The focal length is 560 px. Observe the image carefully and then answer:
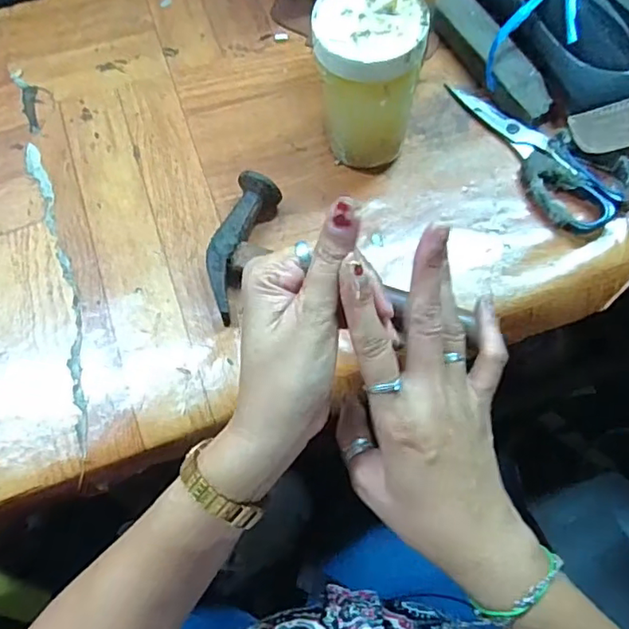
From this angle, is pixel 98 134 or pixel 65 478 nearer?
pixel 65 478

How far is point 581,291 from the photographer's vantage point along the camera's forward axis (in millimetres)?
442

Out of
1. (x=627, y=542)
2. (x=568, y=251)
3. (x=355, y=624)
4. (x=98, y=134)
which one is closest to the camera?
(x=355, y=624)

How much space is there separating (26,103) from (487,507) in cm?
49.7

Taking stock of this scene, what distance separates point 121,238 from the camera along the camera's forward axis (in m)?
0.447

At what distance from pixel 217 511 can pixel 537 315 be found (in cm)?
28.8

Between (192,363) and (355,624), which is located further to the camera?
(192,363)

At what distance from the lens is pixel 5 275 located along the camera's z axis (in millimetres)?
437

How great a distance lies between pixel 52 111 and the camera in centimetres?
50.4

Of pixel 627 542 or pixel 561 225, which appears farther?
pixel 627 542

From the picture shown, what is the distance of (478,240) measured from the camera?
1.465 ft

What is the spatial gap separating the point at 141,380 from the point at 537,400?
2.903 feet

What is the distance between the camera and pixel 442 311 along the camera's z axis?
0.308 metres

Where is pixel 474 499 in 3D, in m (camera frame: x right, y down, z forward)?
(0.084, 0.097, 0.291)

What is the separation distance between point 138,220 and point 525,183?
315 mm

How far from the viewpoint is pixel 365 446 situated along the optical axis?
0.326 meters

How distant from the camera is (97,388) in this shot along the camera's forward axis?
0.399 metres

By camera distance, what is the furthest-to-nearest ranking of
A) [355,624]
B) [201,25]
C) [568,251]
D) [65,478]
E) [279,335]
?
[201,25]
[568,251]
[65,478]
[355,624]
[279,335]

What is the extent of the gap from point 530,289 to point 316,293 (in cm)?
22.7

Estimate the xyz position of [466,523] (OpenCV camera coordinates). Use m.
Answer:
(0.079, 0.108, 0.287)

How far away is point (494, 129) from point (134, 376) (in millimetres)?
358

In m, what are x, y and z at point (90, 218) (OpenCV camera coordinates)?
(-0.178, -0.076, 0.455)

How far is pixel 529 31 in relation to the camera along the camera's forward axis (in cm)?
49.0
